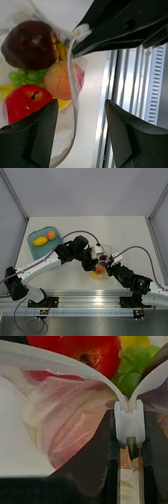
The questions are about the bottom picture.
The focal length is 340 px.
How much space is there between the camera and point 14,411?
0.375 m

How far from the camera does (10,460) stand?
0.358 metres

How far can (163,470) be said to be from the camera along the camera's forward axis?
0.272ft

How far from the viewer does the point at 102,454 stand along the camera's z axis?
9.7 centimetres

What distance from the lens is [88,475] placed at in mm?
83

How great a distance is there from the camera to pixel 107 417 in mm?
135

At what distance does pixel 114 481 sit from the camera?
91 mm

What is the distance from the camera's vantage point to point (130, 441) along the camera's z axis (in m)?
0.115
